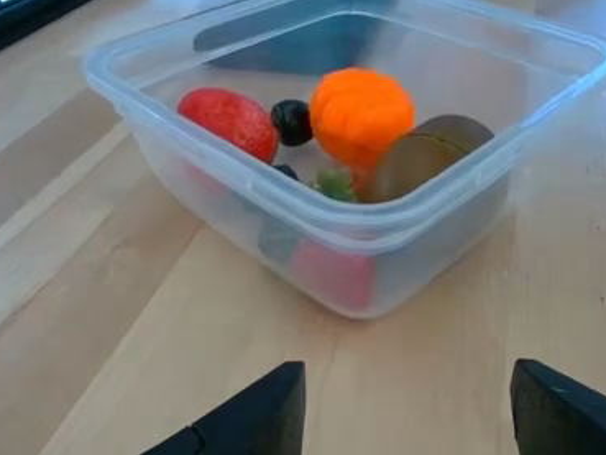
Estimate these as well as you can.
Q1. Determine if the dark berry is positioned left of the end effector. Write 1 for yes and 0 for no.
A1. 1

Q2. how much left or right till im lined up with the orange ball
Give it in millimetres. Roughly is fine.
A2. left 7

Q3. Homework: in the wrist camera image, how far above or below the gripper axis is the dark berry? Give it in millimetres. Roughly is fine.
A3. up 49

